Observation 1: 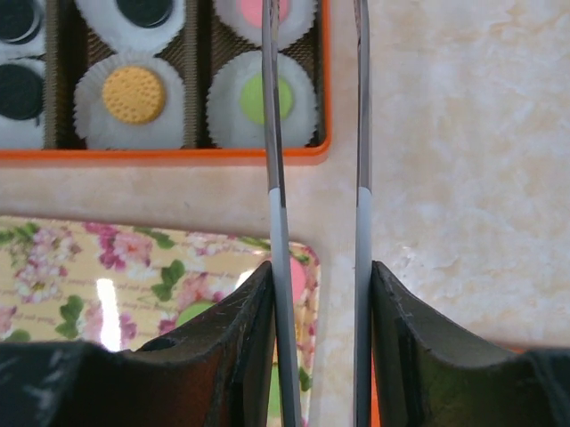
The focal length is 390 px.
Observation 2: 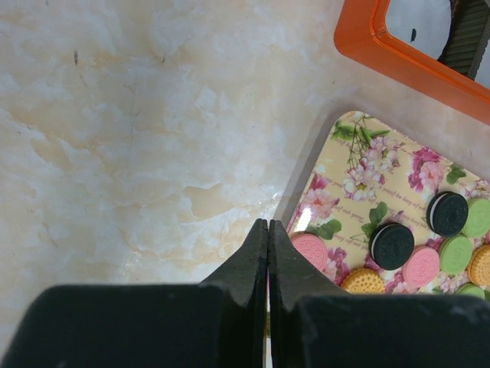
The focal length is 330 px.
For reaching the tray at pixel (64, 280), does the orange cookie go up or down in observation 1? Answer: Down.
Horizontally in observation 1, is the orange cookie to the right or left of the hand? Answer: Left.
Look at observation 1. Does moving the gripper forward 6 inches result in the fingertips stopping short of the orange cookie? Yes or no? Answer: Yes.
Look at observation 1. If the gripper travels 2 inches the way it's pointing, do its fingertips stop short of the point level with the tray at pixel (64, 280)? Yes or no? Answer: Yes.
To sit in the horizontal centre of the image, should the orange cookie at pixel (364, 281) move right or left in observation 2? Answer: Left.
